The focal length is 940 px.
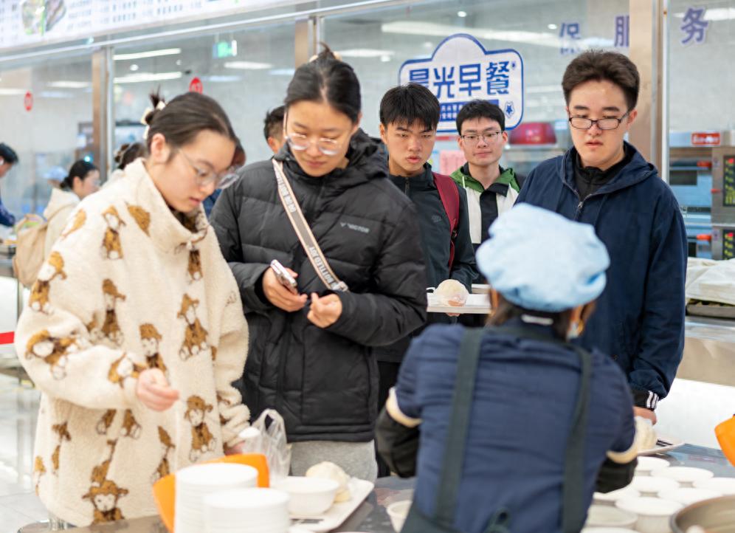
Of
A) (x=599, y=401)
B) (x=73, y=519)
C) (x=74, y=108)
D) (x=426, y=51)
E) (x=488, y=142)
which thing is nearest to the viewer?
(x=599, y=401)

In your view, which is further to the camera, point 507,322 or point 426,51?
point 426,51

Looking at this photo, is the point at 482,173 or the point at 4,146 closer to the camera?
the point at 482,173

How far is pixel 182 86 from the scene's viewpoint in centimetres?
767

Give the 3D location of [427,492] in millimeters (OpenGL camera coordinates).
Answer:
(95, -355, -1484)

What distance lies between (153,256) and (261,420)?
0.42 m

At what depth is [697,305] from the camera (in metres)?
4.86

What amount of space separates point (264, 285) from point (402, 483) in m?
0.56

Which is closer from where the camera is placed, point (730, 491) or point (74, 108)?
point (730, 491)

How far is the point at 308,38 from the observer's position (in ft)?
21.1

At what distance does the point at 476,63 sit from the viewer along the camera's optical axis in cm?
563

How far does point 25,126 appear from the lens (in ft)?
32.0

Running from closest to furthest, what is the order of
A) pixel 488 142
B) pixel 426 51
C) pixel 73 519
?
pixel 73 519, pixel 488 142, pixel 426 51

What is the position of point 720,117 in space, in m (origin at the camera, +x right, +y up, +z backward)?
(2.05, 0.86, -5.47)

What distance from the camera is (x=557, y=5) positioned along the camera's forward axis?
539cm

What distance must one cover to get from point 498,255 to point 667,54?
3704 mm

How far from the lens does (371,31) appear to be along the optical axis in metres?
6.25

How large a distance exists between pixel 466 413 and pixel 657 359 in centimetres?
124

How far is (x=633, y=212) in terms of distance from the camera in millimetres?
2555

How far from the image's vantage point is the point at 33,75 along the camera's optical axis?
30.9 ft

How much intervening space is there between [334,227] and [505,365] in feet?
3.07

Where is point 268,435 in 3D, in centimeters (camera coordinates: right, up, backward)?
(-22, -37, -205)

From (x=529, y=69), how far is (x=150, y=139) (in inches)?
149
